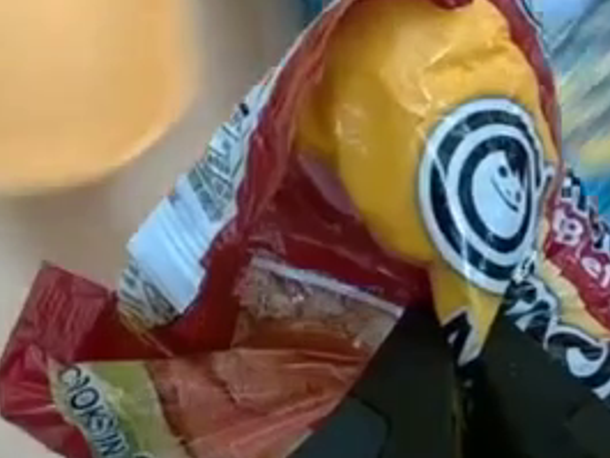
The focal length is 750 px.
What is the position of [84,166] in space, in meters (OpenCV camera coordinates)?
(-0.069, -0.020, 0.245)

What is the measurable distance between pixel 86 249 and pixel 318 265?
0.523ft

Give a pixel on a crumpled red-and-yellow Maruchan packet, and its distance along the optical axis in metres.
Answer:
[427, 240], 0.094 metres

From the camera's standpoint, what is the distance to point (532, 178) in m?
0.095

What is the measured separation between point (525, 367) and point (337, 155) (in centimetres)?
3.8

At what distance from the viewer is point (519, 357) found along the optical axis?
0.084 meters

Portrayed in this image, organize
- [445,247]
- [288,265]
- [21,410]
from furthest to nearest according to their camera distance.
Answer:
[21,410]
[288,265]
[445,247]

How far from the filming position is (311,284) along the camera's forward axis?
4.40 inches

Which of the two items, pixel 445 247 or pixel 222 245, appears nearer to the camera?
pixel 445 247

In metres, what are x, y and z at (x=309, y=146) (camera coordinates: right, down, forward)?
(0.001, -0.012, 0.106)

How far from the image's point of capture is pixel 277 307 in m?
0.116

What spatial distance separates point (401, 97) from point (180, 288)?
50mm

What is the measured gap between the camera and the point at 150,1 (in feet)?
0.835

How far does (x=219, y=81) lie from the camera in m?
0.258

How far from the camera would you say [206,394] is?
121 millimetres

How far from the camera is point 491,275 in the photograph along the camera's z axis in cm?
9.3

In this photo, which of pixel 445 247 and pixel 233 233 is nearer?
pixel 445 247

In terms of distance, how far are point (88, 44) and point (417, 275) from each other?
182 millimetres
